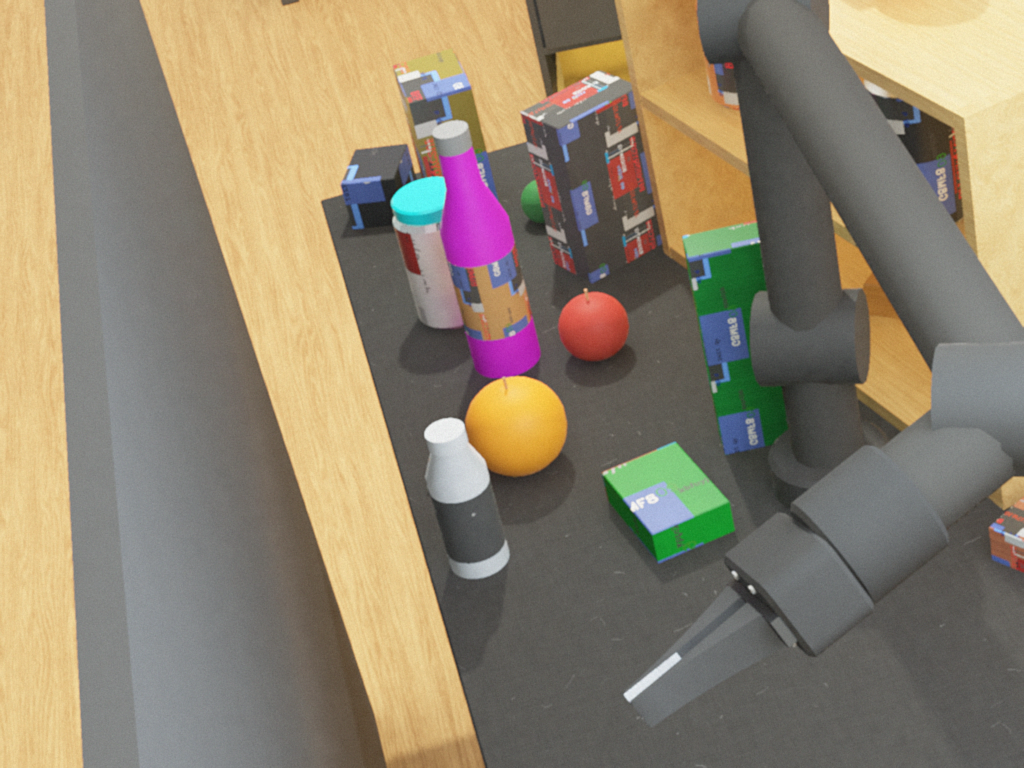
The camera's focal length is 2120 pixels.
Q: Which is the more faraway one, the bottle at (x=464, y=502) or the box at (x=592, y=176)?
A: The box
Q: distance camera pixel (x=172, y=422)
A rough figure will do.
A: 1.2 m
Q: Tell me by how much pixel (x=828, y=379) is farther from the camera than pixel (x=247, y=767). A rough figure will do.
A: 0.5 m
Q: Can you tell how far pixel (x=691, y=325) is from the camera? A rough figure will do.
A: 1.9 m
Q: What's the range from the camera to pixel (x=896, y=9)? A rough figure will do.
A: 1.5 m
